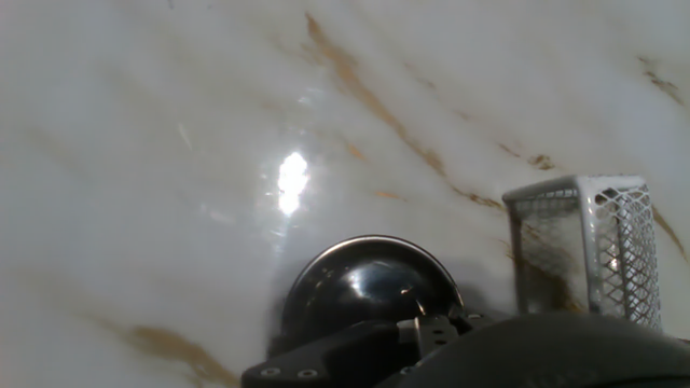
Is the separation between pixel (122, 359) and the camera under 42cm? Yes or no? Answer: yes
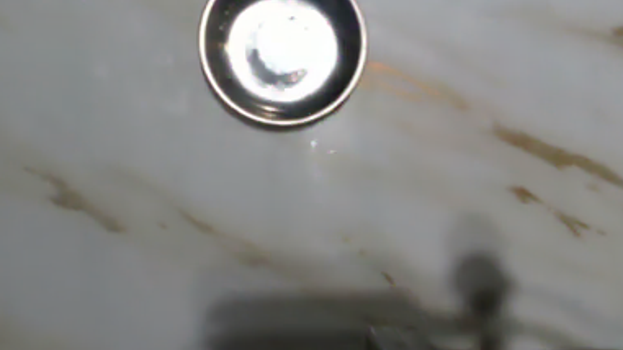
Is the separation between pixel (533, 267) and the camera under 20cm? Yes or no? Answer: no
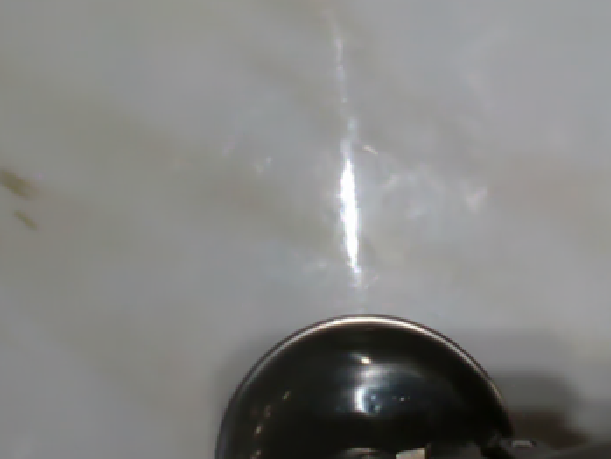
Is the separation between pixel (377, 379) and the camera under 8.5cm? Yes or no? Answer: no
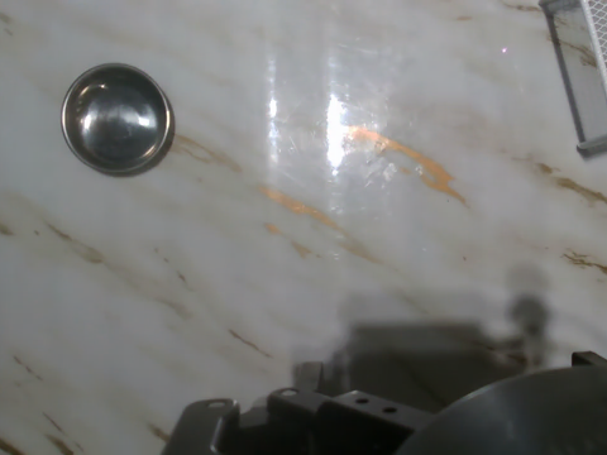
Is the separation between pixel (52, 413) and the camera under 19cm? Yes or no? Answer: no
